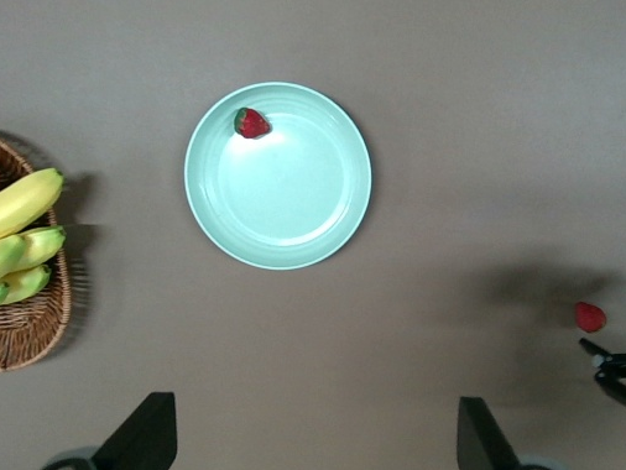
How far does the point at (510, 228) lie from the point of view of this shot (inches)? It's 20.7 inches away.
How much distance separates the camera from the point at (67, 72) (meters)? Roughly 0.534 meters.
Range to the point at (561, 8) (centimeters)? It's 47.8 centimeters away.
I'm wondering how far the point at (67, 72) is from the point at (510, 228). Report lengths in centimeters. They're about 51.3 centimeters apart.
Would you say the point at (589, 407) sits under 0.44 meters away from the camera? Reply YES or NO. NO
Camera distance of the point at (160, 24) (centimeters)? I'd say 51.6 centimeters.
